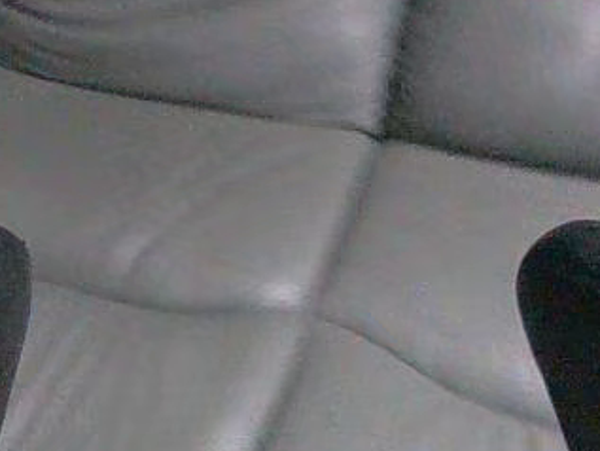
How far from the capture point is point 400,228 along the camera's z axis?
0.716m

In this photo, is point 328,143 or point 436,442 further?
point 328,143

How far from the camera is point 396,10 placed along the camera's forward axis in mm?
842

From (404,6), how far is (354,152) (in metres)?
0.166

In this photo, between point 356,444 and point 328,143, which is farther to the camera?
point 328,143

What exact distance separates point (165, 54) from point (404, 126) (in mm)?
275

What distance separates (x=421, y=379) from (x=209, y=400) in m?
0.155

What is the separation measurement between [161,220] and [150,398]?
0.675 feet

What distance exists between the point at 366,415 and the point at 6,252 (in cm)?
46.7

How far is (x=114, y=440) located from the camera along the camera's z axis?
19.55 inches

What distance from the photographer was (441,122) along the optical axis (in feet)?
2.732

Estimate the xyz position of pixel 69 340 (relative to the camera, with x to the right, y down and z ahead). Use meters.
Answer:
(-0.171, 0.085, 0.560)

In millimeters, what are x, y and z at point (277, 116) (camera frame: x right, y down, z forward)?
(-27, -122, 866)

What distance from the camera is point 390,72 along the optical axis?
33.64 inches

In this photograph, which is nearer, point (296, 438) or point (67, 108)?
point (296, 438)

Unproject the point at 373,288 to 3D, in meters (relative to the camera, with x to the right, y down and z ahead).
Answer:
(0.059, 0.052, 0.639)

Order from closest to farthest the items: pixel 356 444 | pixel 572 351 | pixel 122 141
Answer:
1. pixel 572 351
2. pixel 356 444
3. pixel 122 141

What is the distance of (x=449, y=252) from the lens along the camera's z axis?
0.681 metres

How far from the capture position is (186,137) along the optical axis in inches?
32.12

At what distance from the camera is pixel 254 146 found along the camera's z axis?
2.677 feet

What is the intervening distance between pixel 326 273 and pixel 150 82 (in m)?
0.346

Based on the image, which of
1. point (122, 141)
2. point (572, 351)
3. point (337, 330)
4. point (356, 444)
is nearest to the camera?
point (572, 351)

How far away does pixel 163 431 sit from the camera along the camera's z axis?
0.505 m
